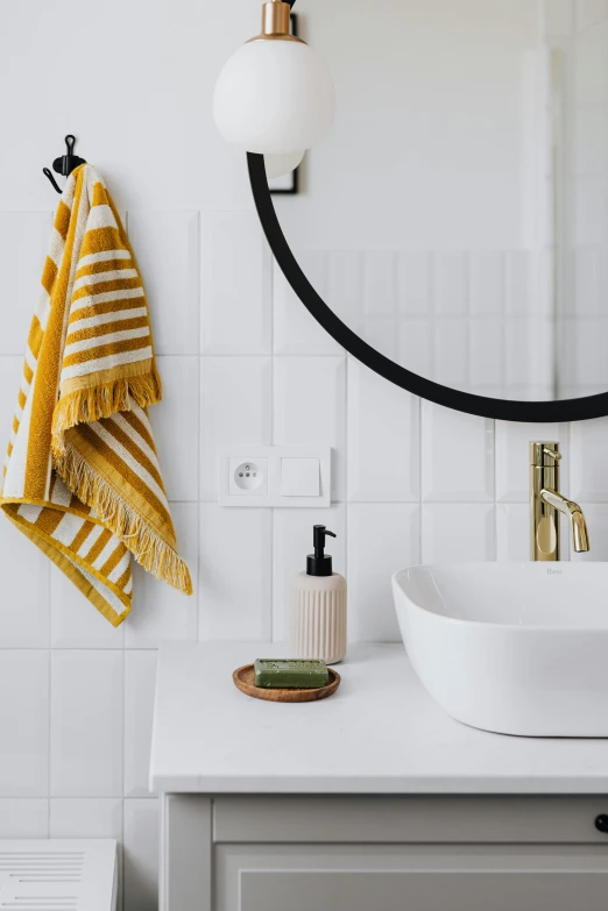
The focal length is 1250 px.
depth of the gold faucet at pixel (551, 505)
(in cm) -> 168 centimetres
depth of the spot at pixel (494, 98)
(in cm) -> 172 centimetres
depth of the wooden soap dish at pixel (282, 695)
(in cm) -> 148 centimetres
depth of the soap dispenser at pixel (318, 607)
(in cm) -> 159 centimetres
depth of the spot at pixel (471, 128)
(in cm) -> 172 centimetres
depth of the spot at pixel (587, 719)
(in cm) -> 137 centimetres
